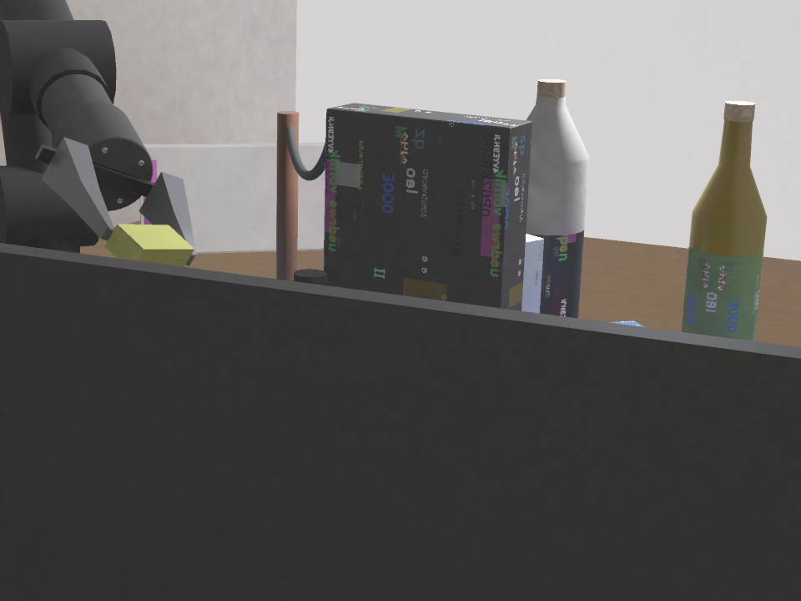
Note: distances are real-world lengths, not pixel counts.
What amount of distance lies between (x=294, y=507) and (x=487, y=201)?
1.615 feet

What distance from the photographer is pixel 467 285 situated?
4.225ft

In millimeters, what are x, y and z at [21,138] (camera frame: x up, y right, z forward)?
(158, -371, 1358)

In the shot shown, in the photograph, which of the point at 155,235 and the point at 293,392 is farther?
the point at 155,235

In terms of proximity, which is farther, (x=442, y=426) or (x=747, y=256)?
(x=747, y=256)

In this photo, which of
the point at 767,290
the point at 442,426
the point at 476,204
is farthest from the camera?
the point at 767,290

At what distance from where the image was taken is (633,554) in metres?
0.77

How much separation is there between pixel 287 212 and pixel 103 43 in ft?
1.56

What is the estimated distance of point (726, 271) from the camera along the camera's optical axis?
1.42 metres

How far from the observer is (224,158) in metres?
2.87

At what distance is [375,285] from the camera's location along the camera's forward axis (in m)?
1.33

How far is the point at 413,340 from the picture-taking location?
30.87 inches

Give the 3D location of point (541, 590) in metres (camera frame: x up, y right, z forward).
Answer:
(-0.166, 0.080, 0.794)

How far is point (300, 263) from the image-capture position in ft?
17.63

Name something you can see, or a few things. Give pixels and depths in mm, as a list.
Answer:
- bottle [727,239]: 1409 mm

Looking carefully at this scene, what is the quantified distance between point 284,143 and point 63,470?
0.83m

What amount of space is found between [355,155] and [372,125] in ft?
0.11

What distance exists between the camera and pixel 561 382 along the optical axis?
0.76m
